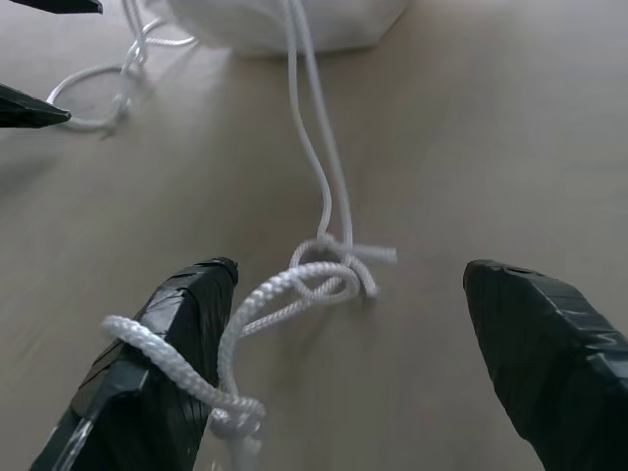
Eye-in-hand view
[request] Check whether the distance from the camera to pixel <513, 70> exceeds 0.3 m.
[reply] No.
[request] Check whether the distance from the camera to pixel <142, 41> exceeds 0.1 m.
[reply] Yes.
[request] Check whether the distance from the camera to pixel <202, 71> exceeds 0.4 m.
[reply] No.
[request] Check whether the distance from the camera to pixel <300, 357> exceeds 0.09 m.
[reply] Yes.
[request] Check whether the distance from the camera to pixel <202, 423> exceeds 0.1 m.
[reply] No.
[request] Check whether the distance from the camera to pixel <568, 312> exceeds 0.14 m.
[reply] No.
